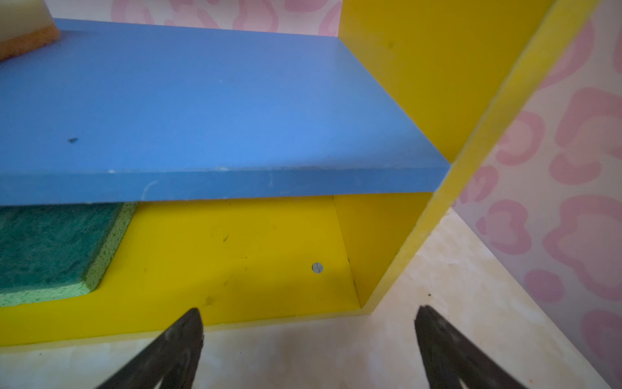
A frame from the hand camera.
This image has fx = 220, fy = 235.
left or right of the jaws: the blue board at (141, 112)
Going by the photo, left.

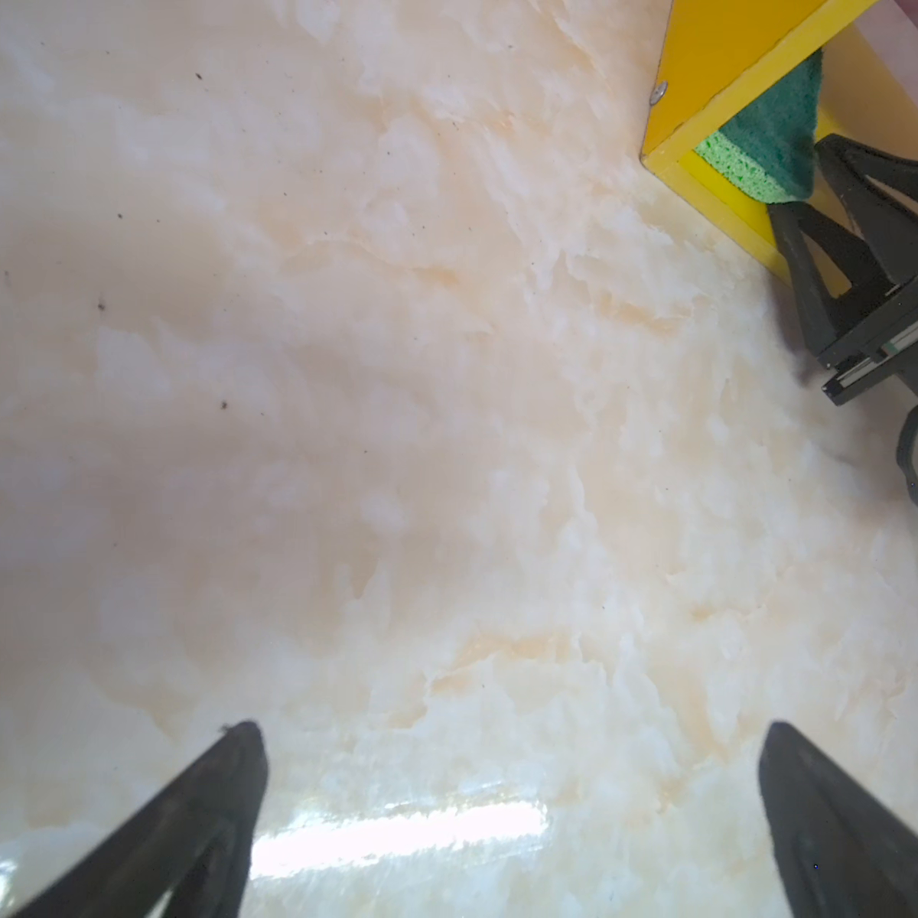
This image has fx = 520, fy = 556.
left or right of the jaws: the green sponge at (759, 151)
Going by the photo, right.

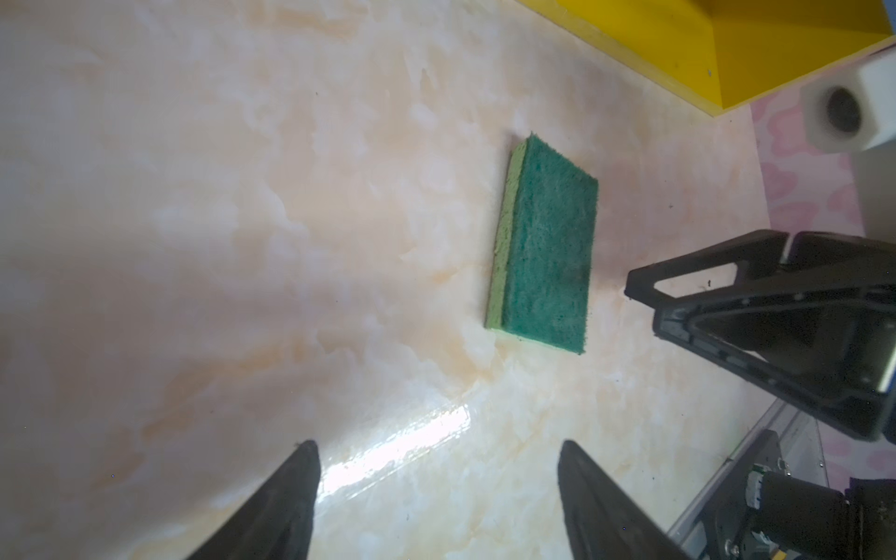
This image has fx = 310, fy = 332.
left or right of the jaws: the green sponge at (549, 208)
Going by the photo, right.

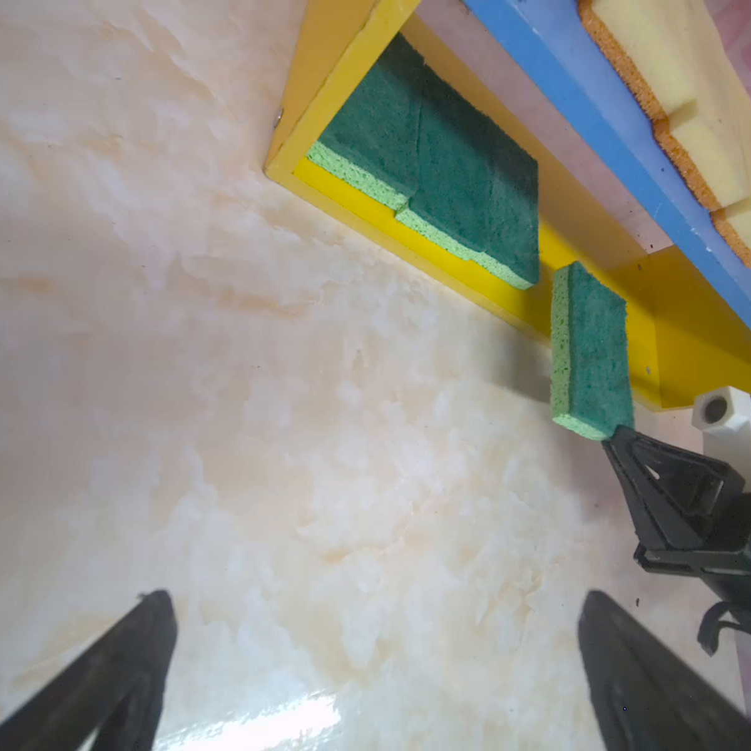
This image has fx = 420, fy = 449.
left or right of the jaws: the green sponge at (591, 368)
Going by the photo, right.

